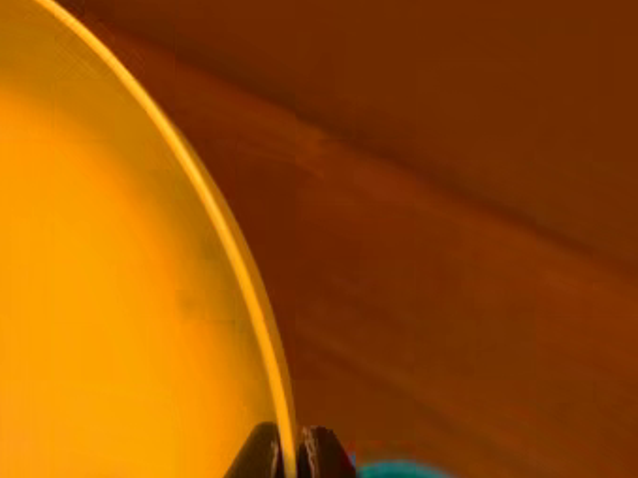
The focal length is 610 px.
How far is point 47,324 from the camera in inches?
4.76

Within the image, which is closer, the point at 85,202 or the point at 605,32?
the point at 85,202

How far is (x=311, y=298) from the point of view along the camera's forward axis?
0.37m

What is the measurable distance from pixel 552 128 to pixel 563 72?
37 millimetres

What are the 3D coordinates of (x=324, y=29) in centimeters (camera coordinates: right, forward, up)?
(0.4, 42.1, 14.5)

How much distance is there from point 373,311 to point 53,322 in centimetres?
26.6

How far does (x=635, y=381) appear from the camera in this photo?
367mm

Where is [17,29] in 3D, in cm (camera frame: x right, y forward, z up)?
(-5.8, 11.4, 4.0)

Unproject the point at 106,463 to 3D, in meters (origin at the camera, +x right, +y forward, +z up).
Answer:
(-0.041, 0.116, -0.043)

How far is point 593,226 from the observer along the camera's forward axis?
0.41 meters

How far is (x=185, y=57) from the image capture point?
49.7 centimetres

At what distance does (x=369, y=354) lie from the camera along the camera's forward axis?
35.0 centimetres

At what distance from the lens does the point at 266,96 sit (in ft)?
1.57

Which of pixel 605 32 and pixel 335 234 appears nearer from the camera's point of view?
pixel 605 32

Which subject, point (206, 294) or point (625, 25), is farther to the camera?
point (625, 25)

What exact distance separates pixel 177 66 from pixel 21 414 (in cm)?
41.6

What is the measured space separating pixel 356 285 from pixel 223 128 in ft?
0.55

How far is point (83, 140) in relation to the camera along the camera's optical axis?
115mm

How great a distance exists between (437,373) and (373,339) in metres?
0.04

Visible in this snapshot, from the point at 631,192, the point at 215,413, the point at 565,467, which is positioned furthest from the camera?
the point at 631,192

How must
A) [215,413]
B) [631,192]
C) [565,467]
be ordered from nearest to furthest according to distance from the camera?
[215,413]
[565,467]
[631,192]

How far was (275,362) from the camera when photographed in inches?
3.62

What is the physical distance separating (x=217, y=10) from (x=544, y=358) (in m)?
0.33
